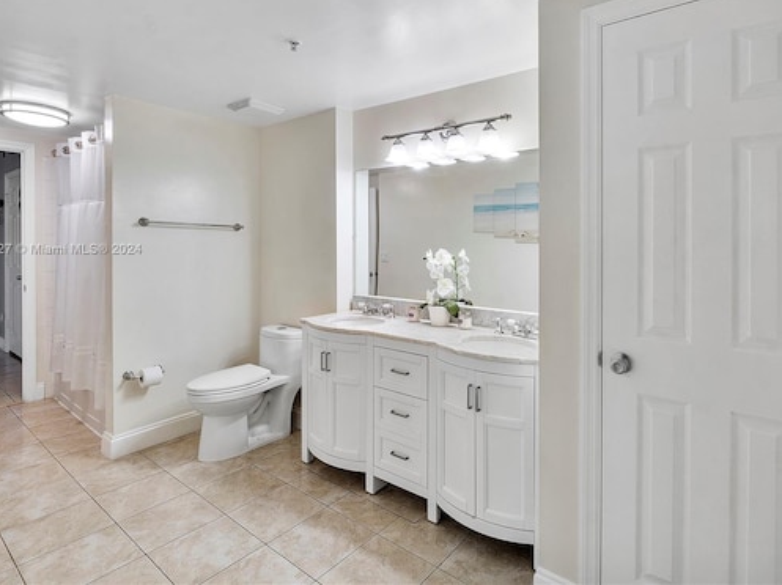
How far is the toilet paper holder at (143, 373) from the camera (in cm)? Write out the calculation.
Edges: (122, 379), (164, 370)
Real span ≈ 27.4 cm
Span in the image = √((164 − 122)² + (379 − 370)²) = 43 px
Focal length ≈ 460 px
Distance = focal length × real span / span in the image = 460 × 27.4 / 43 = 293.1 cm
